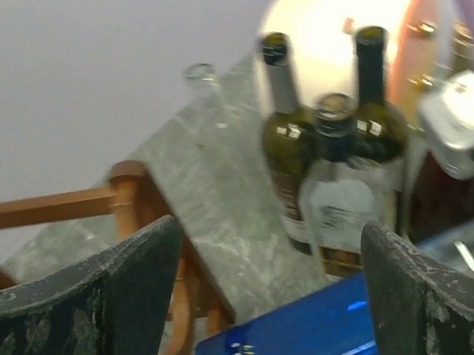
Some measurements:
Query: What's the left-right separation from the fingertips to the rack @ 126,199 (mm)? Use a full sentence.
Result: To line the gripper up with the rack @ 126,199, it needs to move 108 mm left.
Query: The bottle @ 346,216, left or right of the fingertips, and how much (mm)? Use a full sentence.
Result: The lateral shift required before the jaws line up with the bottle @ 346,216 is 58 mm right.
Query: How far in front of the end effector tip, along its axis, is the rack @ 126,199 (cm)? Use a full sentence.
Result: Counting only the direction the gripper points, the rack @ 126,199 is ahead of the jaw tips by 9.1 cm.
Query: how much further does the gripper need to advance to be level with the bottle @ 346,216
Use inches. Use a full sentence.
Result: Along the gripper's pointing direction, the bottle @ 346,216 lies ahead of the fingertips by 4.7 in.
